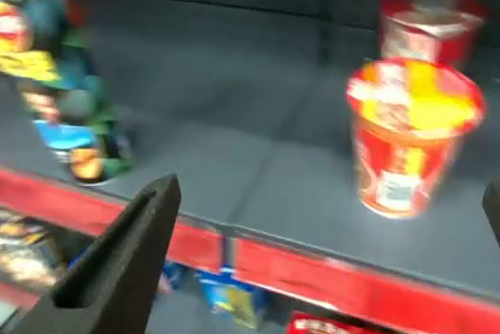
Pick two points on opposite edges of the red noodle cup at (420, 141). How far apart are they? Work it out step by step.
Actual size: about 11.9 cm
Opposite edges: (411, 60), (427, 204)
Apparent size = sqrt((427 - 411)^2 + (204 - 60)^2) = 145 px
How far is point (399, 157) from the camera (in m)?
0.290
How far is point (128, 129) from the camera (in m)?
0.442
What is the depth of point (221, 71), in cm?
51.2
